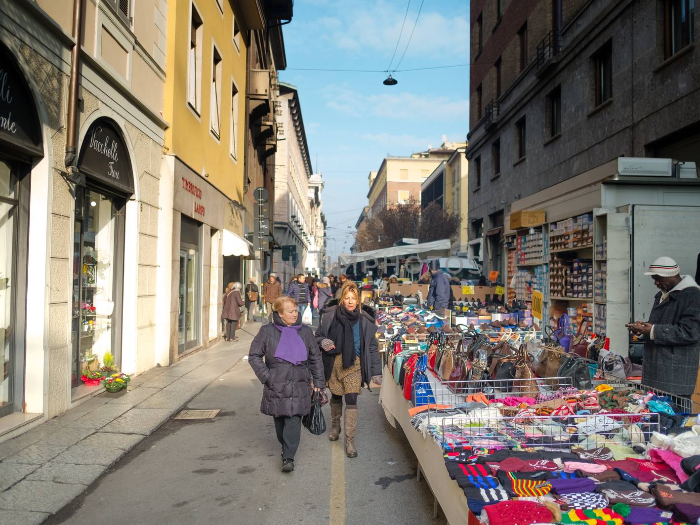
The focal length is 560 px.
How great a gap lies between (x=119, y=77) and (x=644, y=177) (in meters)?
8.13

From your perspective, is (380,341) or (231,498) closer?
(231,498)

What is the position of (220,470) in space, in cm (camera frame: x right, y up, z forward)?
(-124, -200, 544)

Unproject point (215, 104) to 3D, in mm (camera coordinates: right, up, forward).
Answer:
(-3599, 4225, 15157)

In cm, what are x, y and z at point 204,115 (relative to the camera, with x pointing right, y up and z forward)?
(-350, 355, 1370)

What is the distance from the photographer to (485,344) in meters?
6.31

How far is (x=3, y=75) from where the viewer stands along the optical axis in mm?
5865

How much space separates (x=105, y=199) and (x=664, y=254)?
8480mm

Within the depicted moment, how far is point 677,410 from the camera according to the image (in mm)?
4253

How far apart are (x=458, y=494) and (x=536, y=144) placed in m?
17.0

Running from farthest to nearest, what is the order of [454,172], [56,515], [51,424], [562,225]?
[454,172], [562,225], [51,424], [56,515]

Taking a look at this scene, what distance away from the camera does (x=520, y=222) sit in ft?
37.2

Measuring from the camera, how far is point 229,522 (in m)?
4.21

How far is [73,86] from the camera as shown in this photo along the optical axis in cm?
697

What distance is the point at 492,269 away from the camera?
22.6m

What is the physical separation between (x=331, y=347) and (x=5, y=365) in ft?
12.1

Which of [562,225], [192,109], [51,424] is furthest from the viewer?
[192,109]

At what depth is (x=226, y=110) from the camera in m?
16.5

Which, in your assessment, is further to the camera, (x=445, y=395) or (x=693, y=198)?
(x=693, y=198)

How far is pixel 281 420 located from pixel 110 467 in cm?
173

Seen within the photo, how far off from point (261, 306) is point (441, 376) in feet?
60.1

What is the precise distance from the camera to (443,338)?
266 inches
